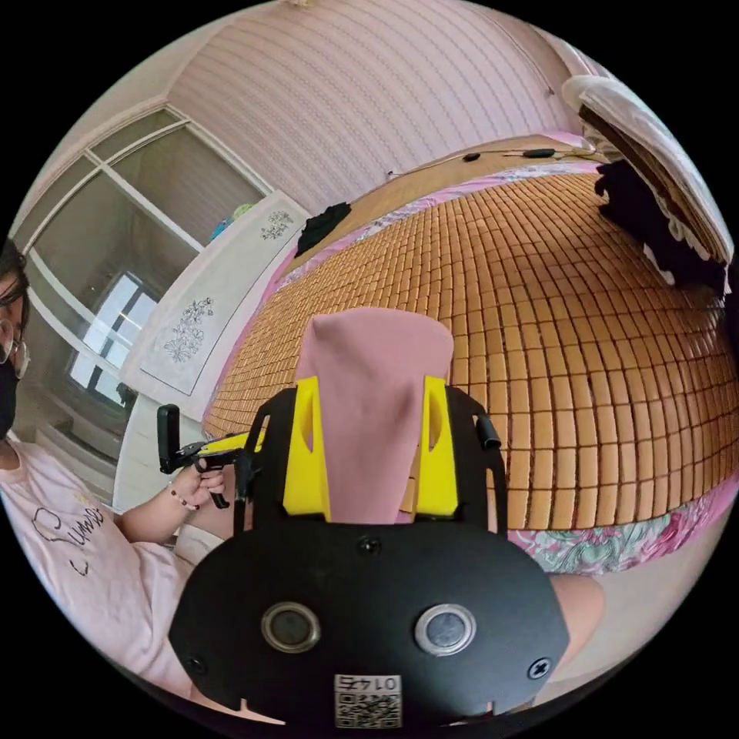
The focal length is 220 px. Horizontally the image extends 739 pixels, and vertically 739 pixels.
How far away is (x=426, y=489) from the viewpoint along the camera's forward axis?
64mm

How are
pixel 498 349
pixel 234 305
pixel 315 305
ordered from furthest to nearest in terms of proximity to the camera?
pixel 234 305 → pixel 315 305 → pixel 498 349

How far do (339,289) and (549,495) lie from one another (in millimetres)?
763

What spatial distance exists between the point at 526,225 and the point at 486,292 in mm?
266

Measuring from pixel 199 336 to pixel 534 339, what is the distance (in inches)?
64.23

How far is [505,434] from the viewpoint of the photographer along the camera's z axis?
0.760 ft

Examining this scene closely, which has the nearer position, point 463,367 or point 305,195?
point 463,367

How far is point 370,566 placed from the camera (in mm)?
40

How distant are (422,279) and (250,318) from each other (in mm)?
1357

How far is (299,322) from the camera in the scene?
30.29 inches

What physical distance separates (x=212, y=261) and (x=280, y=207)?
0.820 metres

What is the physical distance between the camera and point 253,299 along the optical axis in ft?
4.580

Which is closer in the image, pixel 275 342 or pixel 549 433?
pixel 549 433

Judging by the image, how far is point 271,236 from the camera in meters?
1.436

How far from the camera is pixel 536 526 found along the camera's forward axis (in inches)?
6.28

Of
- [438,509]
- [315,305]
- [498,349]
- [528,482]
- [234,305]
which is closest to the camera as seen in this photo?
[438,509]

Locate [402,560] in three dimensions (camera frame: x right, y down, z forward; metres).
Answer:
(0.008, 0.044, 0.041)

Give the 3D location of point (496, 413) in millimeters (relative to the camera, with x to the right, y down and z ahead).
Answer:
(162, 46, 250)

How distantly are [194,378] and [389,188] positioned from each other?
189.7 centimetres

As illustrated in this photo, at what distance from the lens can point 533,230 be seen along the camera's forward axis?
34.5cm

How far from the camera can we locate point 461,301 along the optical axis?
37.4cm

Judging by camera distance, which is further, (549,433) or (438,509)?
(549,433)

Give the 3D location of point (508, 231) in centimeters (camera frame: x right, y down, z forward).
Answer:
(33.2, -35.2, 38.6)
